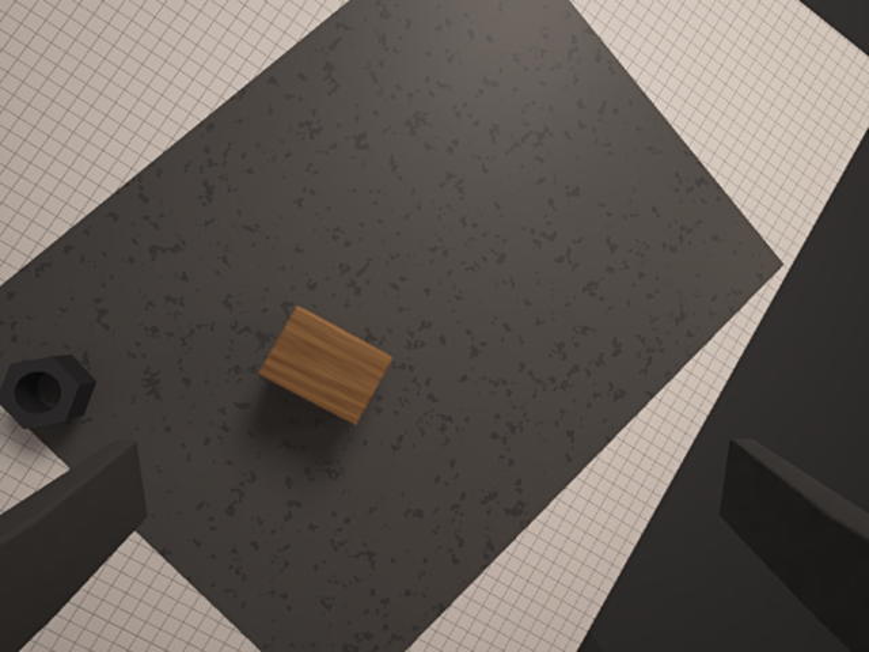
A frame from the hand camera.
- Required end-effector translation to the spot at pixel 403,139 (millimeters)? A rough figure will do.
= left by 16, up by 86, forward by 219
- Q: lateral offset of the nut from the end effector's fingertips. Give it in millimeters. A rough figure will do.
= left by 201
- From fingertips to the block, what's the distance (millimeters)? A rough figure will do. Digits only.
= 159
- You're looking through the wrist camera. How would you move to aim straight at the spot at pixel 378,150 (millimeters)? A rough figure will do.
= left by 31, up by 80
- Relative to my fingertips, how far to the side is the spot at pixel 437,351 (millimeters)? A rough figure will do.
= right by 3
